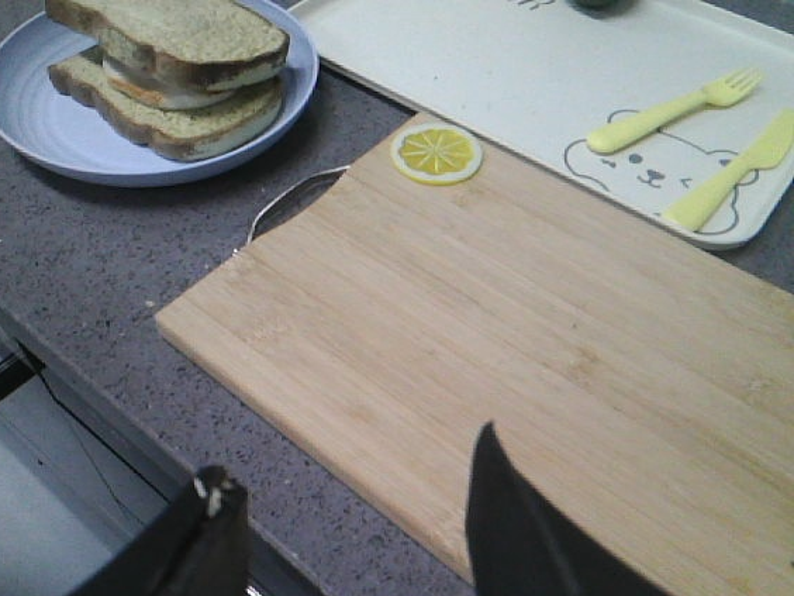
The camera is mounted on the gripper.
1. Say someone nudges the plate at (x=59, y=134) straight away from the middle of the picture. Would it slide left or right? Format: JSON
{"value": "left"}
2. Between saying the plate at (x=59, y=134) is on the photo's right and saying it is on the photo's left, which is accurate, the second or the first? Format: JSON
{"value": "the second"}
